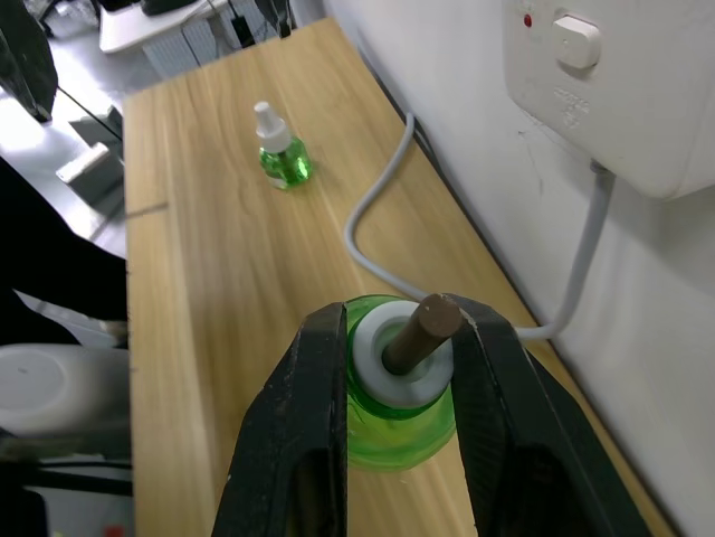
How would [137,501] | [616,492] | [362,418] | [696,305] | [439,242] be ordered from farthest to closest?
[439,242] > [137,501] > [696,305] > [362,418] > [616,492]

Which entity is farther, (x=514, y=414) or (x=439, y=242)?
(x=439, y=242)

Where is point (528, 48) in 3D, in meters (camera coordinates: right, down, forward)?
(0.059, -0.075, 0.149)

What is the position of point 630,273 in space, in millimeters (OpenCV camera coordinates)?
(117, 3, 185)

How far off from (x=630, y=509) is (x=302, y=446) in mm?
44

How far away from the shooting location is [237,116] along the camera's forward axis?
477mm

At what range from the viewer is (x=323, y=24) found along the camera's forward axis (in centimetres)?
55.1

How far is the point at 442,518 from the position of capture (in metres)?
0.248

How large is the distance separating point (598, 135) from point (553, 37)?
1.33 inches

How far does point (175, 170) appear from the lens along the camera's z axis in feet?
1.466

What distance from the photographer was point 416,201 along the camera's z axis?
371 mm

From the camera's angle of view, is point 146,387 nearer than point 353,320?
No

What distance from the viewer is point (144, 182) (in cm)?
44.6

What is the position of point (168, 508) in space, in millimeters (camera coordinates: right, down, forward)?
(-121, 155, 276)

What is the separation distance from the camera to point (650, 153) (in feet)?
0.380

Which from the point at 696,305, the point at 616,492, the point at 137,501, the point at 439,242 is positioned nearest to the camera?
the point at 616,492

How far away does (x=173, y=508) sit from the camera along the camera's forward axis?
0.903ft

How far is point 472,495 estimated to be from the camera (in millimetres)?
79

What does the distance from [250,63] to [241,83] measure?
0.130 feet

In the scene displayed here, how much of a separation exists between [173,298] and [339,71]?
30.7 cm

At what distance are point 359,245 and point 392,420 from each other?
10.49 inches

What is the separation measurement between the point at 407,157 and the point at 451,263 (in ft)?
0.393
